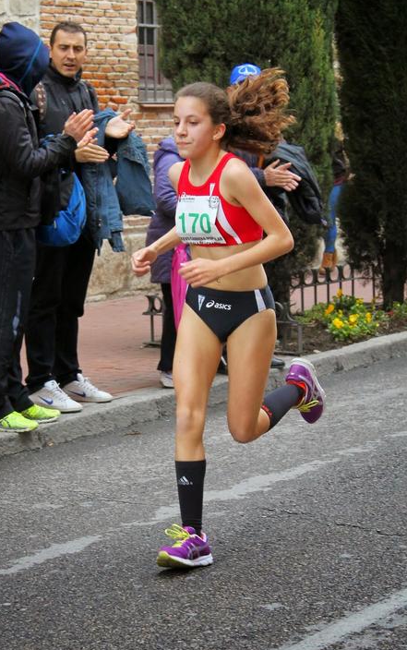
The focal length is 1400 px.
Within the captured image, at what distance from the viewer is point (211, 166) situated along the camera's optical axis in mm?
5607

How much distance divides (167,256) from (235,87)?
344cm

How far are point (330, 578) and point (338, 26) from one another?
7.97 m

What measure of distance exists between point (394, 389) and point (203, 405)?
166 inches

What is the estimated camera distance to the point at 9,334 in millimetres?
7623

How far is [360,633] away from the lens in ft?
15.1

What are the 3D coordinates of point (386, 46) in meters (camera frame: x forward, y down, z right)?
(12.11, -2.41, 1.58)

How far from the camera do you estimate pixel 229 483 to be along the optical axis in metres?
6.83

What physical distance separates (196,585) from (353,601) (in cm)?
62

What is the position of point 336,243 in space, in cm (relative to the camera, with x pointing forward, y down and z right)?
(1861, -109, 177)

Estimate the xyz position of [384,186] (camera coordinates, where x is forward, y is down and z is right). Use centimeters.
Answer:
(1241, -123, 161)

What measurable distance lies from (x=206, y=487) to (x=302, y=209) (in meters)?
3.12

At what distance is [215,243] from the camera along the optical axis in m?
5.61

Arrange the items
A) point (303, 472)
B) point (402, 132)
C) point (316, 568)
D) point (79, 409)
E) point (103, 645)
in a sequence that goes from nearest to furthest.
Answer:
point (103, 645)
point (316, 568)
point (303, 472)
point (79, 409)
point (402, 132)

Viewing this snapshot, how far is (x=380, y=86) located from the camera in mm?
12165

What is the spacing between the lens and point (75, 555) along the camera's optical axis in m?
5.62

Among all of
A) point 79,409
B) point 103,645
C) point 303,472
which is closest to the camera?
point 103,645

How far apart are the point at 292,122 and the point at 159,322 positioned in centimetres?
662

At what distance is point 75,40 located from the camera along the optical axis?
324 inches

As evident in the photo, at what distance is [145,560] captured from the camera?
18.2 feet

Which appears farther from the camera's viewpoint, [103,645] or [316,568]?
[316,568]

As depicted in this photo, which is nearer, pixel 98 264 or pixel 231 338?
pixel 231 338

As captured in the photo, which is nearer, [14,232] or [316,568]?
[316,568]
